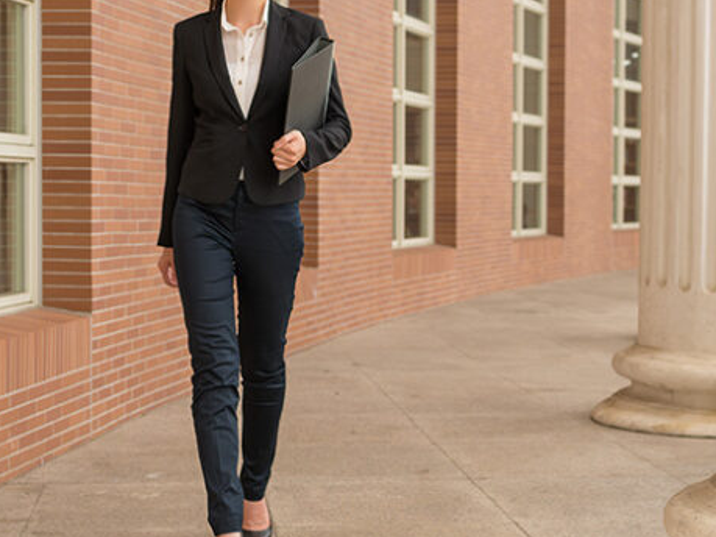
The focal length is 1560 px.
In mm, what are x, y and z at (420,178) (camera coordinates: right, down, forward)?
(595, -856, 14844)

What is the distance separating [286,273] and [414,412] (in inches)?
134

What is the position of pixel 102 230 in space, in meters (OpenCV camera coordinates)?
(-1.13, -0.17, 6.97)

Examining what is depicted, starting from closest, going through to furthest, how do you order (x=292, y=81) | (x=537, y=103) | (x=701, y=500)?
1. (x=701, y=500)
2. (x=292, y=81)
3. (x=537, y=103)

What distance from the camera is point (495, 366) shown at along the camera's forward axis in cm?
1001

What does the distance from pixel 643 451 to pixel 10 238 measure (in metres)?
2.83

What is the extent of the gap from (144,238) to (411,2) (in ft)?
24.2

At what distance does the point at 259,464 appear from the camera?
472cm

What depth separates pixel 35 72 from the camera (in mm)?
6759

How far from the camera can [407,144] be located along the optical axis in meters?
14.5

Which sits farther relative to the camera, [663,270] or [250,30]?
[663,270]

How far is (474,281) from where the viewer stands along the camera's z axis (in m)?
15.9

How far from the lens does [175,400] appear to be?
26.8 ft

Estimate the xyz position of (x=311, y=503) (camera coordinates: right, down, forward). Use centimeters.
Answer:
(-16, 82, 548)

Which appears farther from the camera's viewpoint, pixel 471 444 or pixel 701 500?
pixel 471 444

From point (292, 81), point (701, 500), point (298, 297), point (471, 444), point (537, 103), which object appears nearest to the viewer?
point (701, 500)

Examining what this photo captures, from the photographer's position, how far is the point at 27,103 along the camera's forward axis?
22.0 ft

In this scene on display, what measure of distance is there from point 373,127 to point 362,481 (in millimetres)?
6941

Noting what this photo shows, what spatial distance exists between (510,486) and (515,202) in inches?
485

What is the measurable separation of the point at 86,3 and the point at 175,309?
1.95 metres

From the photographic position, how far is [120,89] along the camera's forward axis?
23.7 feet

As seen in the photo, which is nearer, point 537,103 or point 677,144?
point 677,144

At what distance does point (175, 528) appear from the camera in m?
5.05
